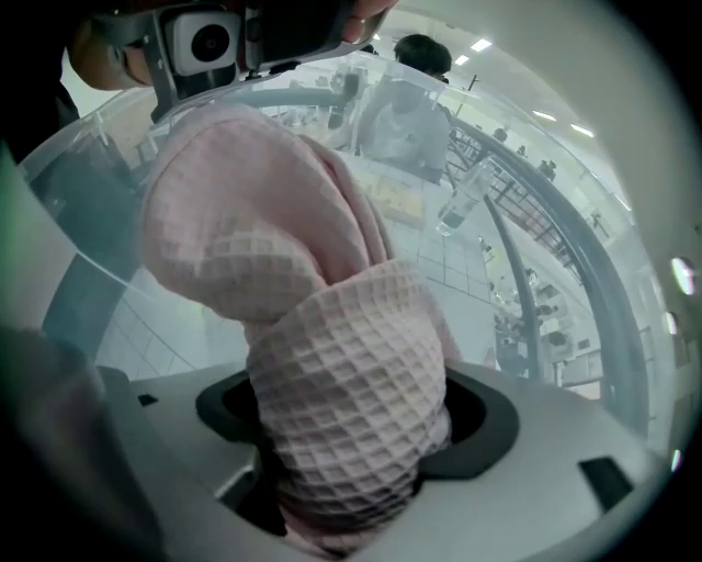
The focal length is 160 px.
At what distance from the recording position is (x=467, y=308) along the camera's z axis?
1.009 feet

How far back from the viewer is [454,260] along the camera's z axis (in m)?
0.368

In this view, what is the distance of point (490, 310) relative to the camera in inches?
12.54

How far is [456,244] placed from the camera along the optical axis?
0.401 m

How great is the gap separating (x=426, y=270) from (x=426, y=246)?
71mm

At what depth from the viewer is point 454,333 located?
276 mm

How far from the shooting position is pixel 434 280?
327 millimetres

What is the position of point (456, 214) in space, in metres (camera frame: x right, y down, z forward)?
(0.255, -0.149, 0.347)

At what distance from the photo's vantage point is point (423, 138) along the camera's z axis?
1.820 ft

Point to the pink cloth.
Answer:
(328, 352)

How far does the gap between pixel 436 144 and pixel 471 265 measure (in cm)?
60.3

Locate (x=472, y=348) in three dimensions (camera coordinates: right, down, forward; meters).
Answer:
(0.237, 0.143, 0.266)

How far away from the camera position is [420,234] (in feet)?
1.271

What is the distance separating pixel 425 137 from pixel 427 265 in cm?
62.5

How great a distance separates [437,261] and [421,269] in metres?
0.055
